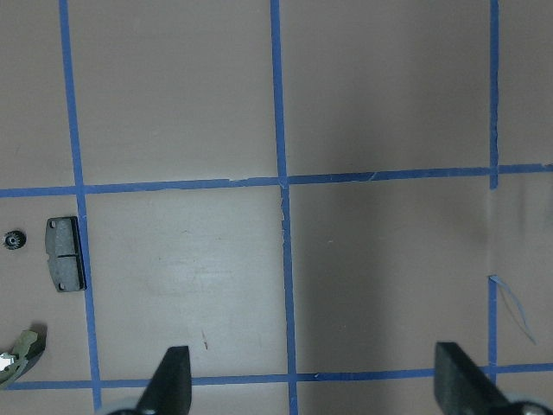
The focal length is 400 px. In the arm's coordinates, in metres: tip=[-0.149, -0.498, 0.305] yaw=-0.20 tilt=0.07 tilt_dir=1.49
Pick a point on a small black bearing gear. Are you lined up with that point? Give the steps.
Small black bearing gear: pixel (14, 239)
Where the gripper would land: (294, 246)
Error right in the image ≈ -0.330 m
Error up in the image ≈ 0.016 m
Image right, in the arm's axes = (cos(yaw), sin(yaw)) = (cos(-0.20), sin(-0.20)) = (0.980, -0.199)
Image up, in the arm's axes = (-sin(yaw), cos(yaw)) = (0.199, 0.980)
Move = error right × image right + error up × image up = -0.330 × (0.980, -0.199) + 0.016 × (0.199, 0.980) = (-0.320, 0.081) m
New position = tip + move = (-0.149, -0.498) + (-0.320, 0.081) = (-0.469, -0.417) m
Length of the move = √((-0.320)² + 0.081²) = 0.330 m
Lined up (within 0.02 m)? 0.330 ≥ 0.02, so no
